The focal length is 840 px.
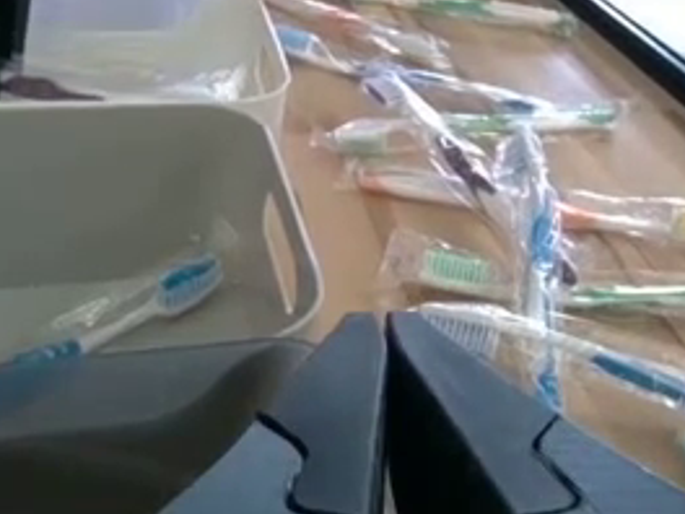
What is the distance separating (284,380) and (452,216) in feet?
0.71

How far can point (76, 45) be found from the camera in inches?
16.97

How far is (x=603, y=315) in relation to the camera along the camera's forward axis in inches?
14.50

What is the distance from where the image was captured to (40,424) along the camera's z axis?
0.22m

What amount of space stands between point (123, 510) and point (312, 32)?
43.1cm

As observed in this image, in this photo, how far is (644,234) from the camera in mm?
421

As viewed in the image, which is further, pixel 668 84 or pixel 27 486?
pixel 668 84

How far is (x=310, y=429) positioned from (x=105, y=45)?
39.9 cm

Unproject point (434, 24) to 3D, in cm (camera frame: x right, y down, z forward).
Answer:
(7.0, -17.8, 64.4)

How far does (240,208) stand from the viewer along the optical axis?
33.7 centimetres

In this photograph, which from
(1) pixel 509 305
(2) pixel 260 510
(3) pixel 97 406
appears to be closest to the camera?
(2) pixel 260 510

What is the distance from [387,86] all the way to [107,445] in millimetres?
318

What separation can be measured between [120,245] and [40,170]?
0.05 metres

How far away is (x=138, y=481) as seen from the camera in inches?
9.11

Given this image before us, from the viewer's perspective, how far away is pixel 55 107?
31.1cm

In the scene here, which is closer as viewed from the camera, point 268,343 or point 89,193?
point 268,343

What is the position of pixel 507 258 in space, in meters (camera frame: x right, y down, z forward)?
(0.076, 0.000, 0.396)

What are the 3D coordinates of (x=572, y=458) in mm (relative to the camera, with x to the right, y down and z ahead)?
(19, 16, 70)

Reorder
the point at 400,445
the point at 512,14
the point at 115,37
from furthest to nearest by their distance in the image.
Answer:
the point at 512,14 → the point at 115,37 → the point at 400,445

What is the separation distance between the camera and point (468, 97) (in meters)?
0.52

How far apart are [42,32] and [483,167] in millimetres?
236

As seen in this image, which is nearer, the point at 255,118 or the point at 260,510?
the point at 260,510

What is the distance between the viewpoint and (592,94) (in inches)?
22.07
